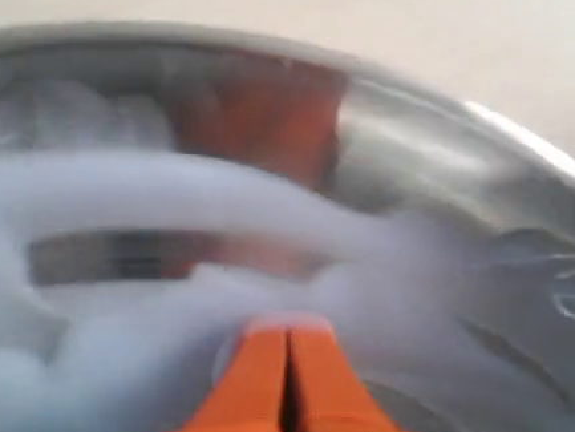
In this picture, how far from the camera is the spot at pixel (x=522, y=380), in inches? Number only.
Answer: 5.2
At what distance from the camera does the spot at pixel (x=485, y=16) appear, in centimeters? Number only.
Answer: 12.1
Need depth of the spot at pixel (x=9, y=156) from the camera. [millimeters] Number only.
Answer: 108
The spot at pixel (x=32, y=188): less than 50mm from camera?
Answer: no
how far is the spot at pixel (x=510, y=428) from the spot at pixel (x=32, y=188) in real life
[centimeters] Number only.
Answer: 10.2
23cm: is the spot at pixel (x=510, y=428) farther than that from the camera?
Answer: no
